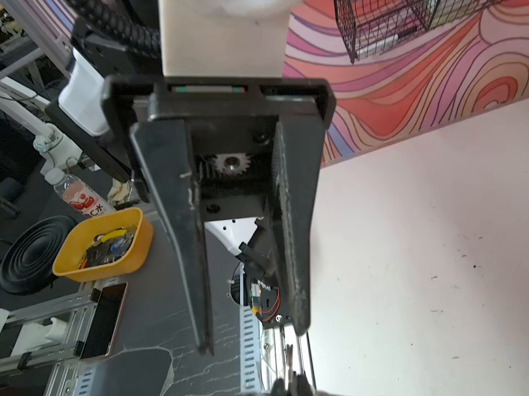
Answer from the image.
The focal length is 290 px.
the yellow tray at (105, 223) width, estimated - 25.7 centimetres
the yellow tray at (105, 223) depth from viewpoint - 78.1 centimetres
